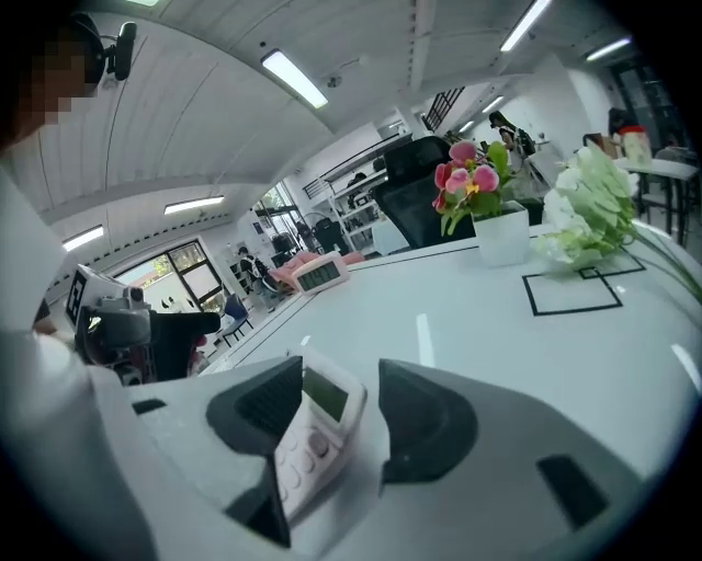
* **3D distance between the point at (484, 241) and the point at (237, 169) (feet):** 12.1
* **the point at (257, 333) observed depth (feet):** 1.2
* **the point at (257, 333) ↔ the point at (226, 178) distance (feet):** 11.5
